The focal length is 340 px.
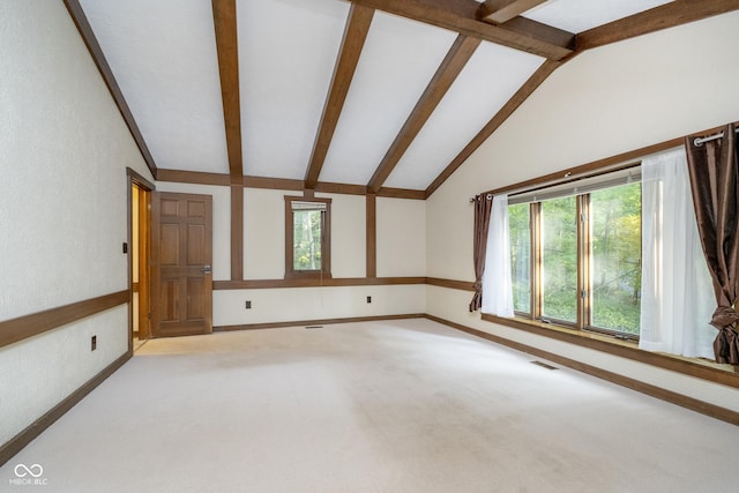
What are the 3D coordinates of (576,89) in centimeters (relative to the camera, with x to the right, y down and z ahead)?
(217, -164, 354)

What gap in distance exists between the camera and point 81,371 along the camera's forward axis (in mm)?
2893

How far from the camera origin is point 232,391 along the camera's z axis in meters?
2.96

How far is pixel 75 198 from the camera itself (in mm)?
2838

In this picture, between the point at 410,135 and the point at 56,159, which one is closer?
the point at 56,159

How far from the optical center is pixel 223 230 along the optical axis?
5375mm

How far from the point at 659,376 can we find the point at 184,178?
6120 millimetres

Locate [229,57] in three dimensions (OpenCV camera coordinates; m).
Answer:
(-1.34, -1.81, 3.23)

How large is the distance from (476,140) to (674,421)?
381 centimetres

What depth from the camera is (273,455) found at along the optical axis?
2.02 m

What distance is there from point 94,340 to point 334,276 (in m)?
3.45

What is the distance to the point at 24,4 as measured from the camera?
2.22 m

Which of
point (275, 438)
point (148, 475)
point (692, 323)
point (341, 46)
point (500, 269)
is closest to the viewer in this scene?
point (148, 475)

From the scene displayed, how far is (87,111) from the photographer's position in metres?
3.06

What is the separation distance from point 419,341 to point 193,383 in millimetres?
2827

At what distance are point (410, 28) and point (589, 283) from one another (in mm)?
3181

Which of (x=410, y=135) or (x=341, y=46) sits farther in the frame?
(x=410, y=135)

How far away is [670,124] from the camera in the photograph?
2771 mm

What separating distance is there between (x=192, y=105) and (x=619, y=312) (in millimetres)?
5126

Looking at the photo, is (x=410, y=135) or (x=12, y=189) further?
(x=410, y=135)

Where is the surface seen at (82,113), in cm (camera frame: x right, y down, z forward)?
(-252, -117, 298)

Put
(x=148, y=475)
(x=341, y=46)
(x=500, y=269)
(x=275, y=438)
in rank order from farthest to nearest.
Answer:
(x=500, y=269)
(x=341, y=46)
(x=275, y=438)
(x=148, y=475)

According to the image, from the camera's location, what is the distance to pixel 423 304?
21.6ft
